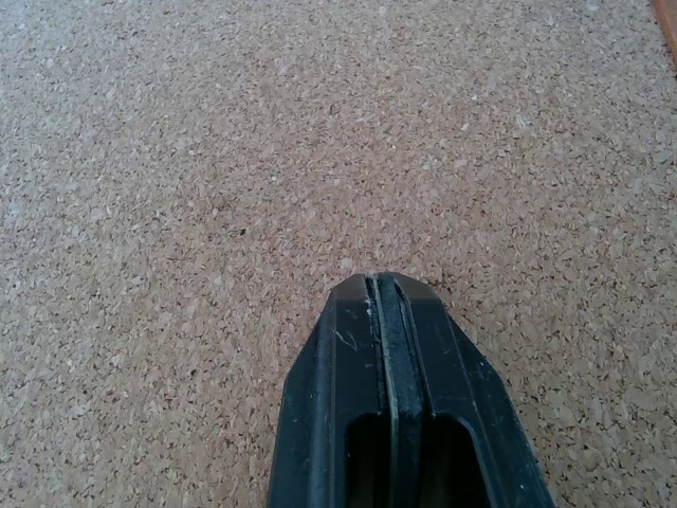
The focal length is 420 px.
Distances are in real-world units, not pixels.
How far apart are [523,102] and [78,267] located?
0.14 m

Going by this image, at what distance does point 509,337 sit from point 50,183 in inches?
5.60

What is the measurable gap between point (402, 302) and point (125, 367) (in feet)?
0.23

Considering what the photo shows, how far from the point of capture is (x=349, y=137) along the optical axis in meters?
0.13

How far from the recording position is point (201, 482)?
0.09m

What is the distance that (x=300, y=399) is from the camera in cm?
6.6

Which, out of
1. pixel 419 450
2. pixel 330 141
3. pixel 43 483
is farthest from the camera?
pixel 330 141

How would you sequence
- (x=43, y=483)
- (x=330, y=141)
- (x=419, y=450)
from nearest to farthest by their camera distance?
(x=419, y=450)
(x=43, y=483)
(x=330, y=141)

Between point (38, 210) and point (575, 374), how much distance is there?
0.509ft

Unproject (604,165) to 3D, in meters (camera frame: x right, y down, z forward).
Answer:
(0.074, -0.025, 0.115)

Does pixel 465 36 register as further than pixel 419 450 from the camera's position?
Yes

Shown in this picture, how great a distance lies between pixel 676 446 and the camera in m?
0.09

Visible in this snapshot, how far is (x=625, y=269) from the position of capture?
0.335ft

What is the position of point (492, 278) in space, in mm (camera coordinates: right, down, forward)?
(39, 6, 104)

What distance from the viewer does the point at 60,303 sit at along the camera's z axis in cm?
11.2

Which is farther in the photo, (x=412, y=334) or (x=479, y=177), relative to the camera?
(x=479, y=177)

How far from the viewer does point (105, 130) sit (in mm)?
138

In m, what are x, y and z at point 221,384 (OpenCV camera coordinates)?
(-0.028, 0.031, 0.099)

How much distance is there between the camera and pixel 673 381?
0.298ft

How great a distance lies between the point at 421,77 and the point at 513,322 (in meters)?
0.08

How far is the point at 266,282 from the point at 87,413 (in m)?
0.05

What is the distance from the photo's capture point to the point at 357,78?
138 mm
